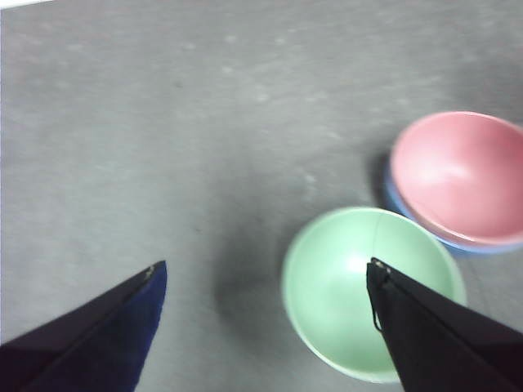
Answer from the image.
Estimate the sideways and vertical offset of the green bowl located at (324, 281) from the gripper's line of sight. Measure in centimeters.
=> 5.8 cm to the right; 14.3 cm down
sideways offset the red bowl located at (456, 161) vs gripper
Measure in centimeters.
=> 21.4 cm to the right
left/right distance from the fingertips to the blue bowl located at (400, 207)
Measure in centimeters.
=> 13.2 cm to the right
How far must you still advance to be level with the green bowl located at (324, 281) in centimeters?
=> 21.1 cm
Teleop check — nudging the hand 20 cm forward, would it still be short of the red bowl located at (456, 161)? Return a boolean.
=> True
